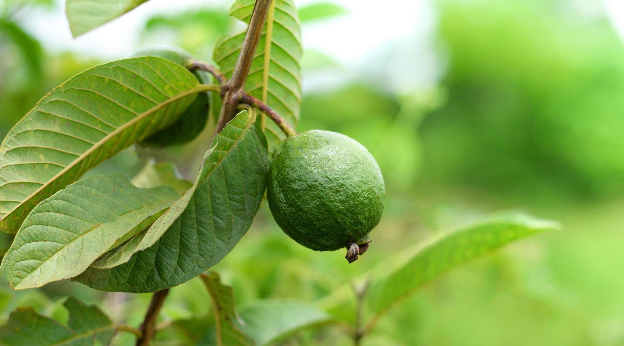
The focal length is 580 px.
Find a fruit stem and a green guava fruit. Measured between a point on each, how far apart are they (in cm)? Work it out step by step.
Fruit stem: pixel (268, 113), depth ≈ 28.3 cm
Green guava fruit: pixel (326, 192), depth ≈ 25.8 cm
Difference across the image ≈ 4.7 cm
Depth difference = 28.3 - 25.8 = 2.5 cm
Straight-line distance = √(difference across the image² + depth difference²) = √(4.7² + 2.5²) = 5.3 cm
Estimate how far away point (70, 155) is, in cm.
28.2
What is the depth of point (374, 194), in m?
0.267
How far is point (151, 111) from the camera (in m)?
0.294
